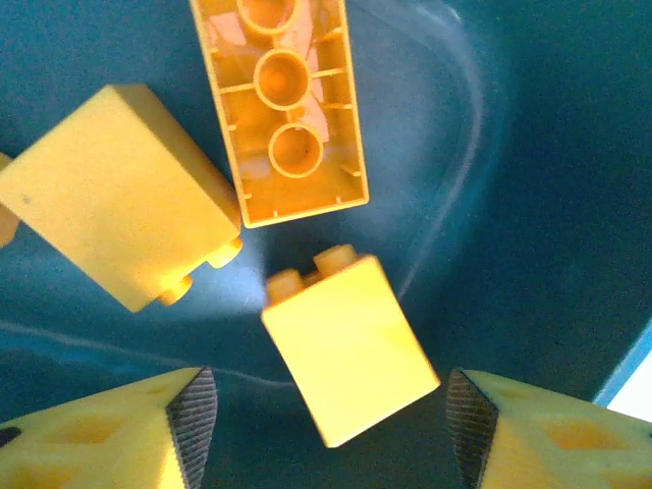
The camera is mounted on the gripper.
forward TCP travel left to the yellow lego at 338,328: 12 mm.
